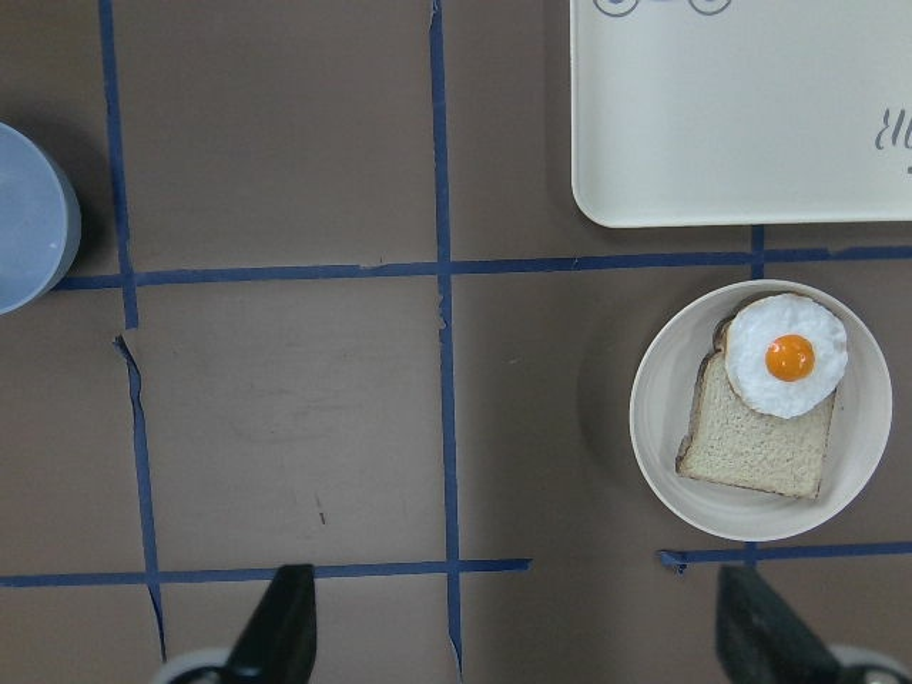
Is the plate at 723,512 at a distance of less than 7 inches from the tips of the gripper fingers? No.
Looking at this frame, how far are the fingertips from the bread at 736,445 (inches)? 16
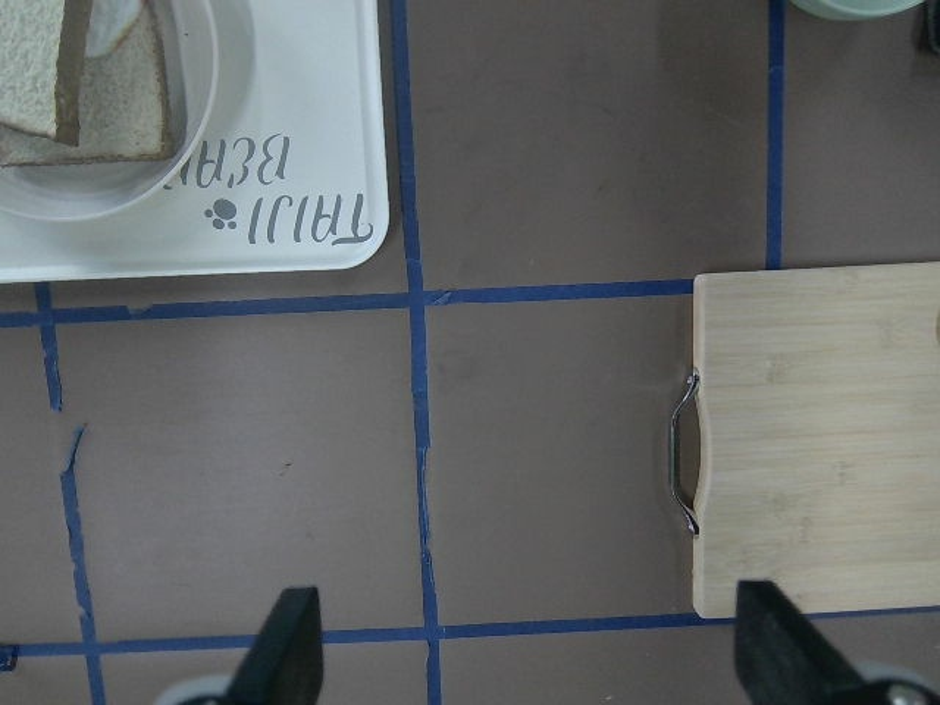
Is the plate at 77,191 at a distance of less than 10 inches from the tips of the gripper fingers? No.
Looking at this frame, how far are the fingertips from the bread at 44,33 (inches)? 16
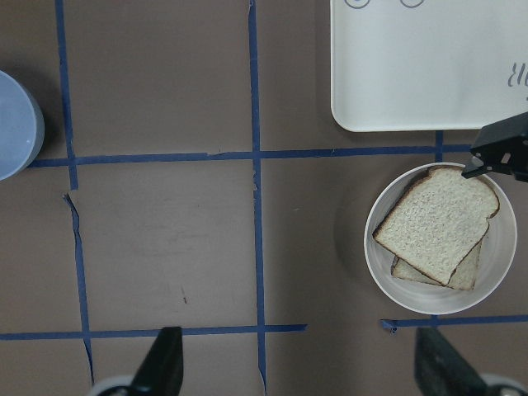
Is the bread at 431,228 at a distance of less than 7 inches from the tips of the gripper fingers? No.
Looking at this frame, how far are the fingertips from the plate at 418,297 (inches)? 16
